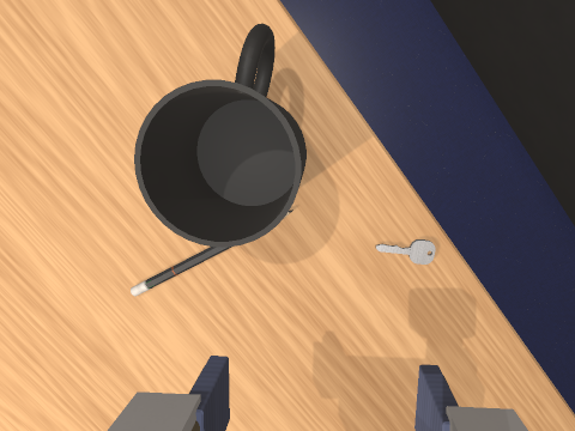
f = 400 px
Input: Measure the gap from the fingertips to the spot at [223, 194]. A rough figure will do.
Output: Roughly 193 mm.
Input: How far should I advance the hand so its fingertips are level with the mug at [222, 153]? A rough figure will do.
Output: Roughly 169 mm.
Input: For the gripper to line up with the mug at [222, 153], what vertical move in the gripper's own frame is needed? A rough figure will do.
Output: Up: 77 mm.
